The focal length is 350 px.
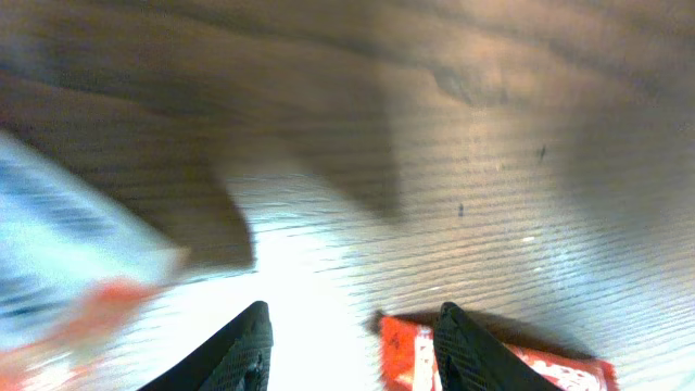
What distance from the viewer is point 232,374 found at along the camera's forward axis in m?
0.069

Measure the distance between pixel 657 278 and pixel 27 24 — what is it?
0.268m

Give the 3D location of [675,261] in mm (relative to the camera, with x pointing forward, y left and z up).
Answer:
(186, -173, -35)

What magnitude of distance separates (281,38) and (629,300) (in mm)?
211

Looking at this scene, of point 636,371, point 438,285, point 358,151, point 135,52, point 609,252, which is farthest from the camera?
point 636,371

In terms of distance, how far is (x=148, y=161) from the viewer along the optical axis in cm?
8.8

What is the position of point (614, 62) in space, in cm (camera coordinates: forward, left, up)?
(12.8, -9.6, 4.9)

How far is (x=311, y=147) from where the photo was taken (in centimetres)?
10.0

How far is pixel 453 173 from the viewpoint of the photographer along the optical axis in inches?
4.71

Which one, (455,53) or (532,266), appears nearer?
(455,53)

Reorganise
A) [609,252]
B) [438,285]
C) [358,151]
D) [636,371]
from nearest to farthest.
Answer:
[358,151], [438,285], [609,252], [636,371]

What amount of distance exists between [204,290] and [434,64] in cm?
9.5

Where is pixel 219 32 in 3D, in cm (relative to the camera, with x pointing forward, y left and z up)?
(8.4, 3.1, 3.9)

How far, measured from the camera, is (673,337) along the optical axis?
212 millimetres

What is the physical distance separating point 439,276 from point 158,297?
94 mm

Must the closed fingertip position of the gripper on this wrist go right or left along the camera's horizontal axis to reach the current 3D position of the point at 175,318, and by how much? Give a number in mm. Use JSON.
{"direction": "left", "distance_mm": 51}

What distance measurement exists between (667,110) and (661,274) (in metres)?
0.093

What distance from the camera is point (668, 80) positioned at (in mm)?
140

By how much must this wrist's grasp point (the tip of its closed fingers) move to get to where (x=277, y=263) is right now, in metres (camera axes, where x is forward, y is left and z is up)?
(0.013, 0.021, 0.013)

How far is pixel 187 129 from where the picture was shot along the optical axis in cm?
8.8

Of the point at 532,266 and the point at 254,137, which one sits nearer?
the point at 254,137

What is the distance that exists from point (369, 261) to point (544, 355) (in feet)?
0.353

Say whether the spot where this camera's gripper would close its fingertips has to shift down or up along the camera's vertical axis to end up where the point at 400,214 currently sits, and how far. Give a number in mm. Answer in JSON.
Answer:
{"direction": "up", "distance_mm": 27}

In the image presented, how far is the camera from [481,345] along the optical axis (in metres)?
0.069

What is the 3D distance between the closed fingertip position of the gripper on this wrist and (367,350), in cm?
4.5

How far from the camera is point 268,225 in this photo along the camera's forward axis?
0.340 ft

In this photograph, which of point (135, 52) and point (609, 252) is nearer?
point (135, 52)
